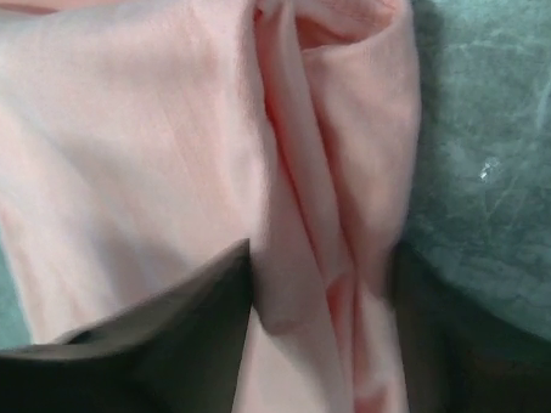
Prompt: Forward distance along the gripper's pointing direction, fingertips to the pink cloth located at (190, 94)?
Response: 0.018 m.

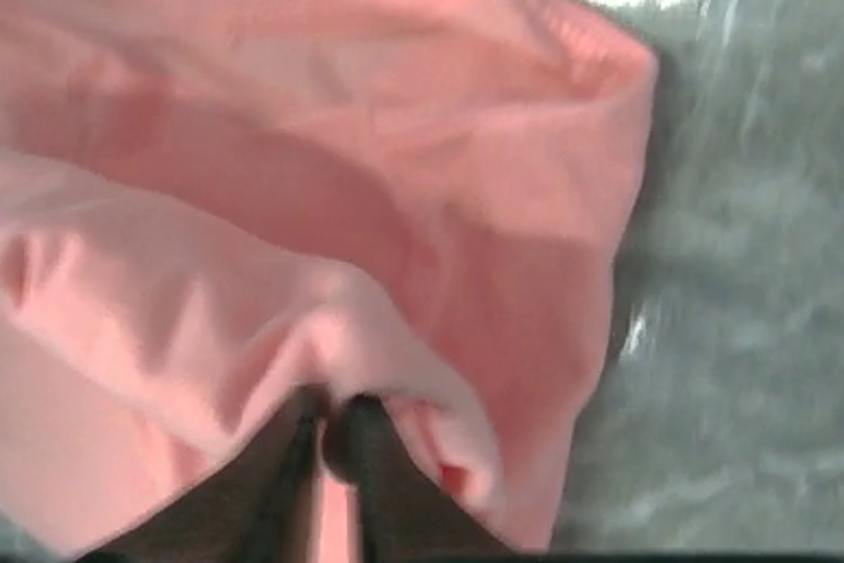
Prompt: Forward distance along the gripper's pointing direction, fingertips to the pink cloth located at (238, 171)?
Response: 0.108 m.

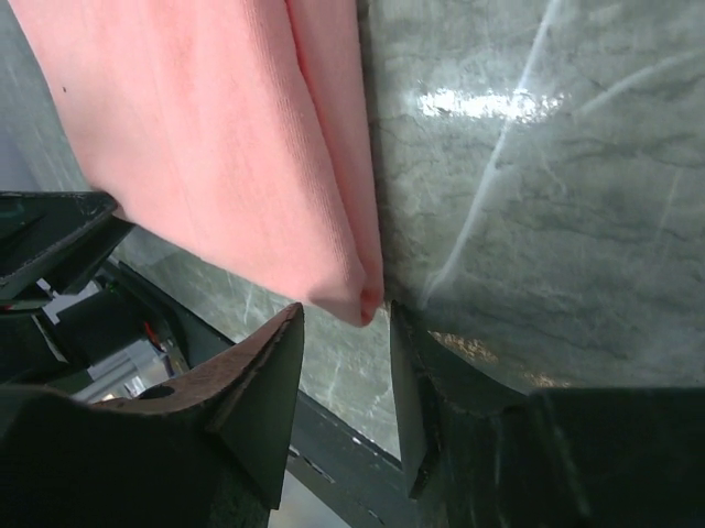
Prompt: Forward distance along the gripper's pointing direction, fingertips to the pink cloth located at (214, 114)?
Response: 0.040 m.

